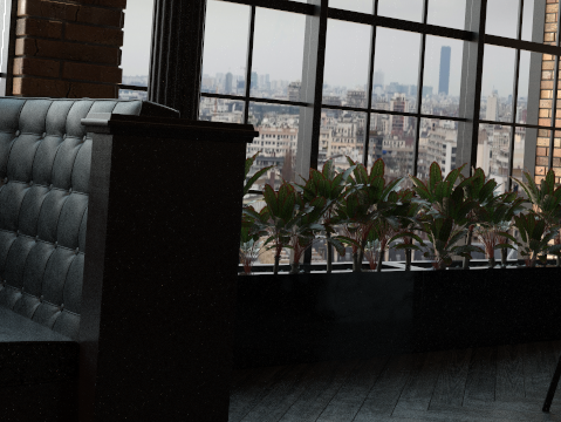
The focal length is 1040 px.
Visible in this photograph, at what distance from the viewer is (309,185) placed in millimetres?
5445

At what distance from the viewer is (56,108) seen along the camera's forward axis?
12.0 ft

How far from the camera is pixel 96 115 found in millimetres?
3005

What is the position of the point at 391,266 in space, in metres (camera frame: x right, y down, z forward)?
(0.63, 0.31, 5.84)

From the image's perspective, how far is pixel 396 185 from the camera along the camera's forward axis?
567 cm

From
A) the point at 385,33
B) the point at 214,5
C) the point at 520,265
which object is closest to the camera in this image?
the point at 214,5

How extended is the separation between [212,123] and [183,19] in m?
1.01

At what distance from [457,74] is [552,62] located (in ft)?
2.90

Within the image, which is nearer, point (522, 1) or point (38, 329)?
point (38, 329)

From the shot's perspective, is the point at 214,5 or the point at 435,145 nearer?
the point at 214,5

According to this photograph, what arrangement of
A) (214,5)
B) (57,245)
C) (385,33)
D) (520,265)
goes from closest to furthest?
(57,245), (214,5), (385,33), (520,265)

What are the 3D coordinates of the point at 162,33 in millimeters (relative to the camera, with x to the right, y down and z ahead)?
(-446, -674, 3981)

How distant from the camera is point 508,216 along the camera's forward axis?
252 inches

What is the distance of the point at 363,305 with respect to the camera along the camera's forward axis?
18.1 feet

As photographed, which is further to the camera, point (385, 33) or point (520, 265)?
point (520, 265)

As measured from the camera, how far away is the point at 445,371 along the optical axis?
5310mm

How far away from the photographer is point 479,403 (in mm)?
4642

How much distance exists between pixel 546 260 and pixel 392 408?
6.56 ft

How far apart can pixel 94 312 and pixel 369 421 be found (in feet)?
5.37

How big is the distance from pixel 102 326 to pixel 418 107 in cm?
372

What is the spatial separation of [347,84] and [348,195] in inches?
33.8

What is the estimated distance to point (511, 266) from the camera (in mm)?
6139

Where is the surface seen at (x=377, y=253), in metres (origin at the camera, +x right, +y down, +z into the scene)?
(0.59, 0.26, 6.27)
